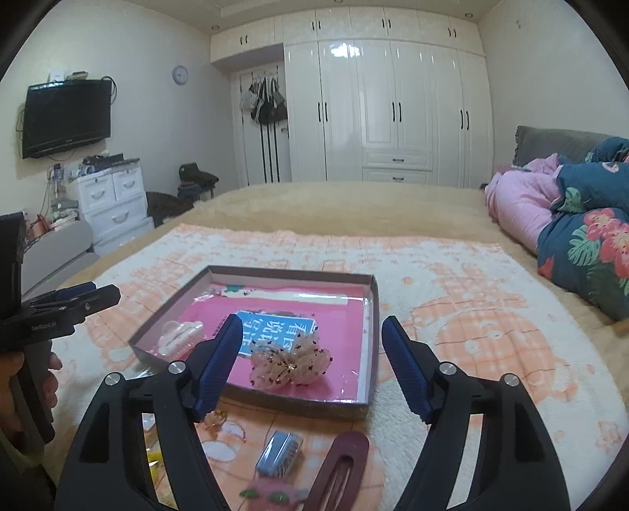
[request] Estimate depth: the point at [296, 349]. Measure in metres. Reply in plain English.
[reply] Its depth is about 0.248m.
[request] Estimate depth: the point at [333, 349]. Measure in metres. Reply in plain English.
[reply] Its depth is about 0.282m.
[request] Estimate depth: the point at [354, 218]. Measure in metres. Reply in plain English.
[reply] Its depth is about 0.782m.
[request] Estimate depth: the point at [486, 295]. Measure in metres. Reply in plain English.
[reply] Its depth is about 0.336m.
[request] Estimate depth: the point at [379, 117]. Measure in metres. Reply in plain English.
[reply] Its depth is about 2.166m.
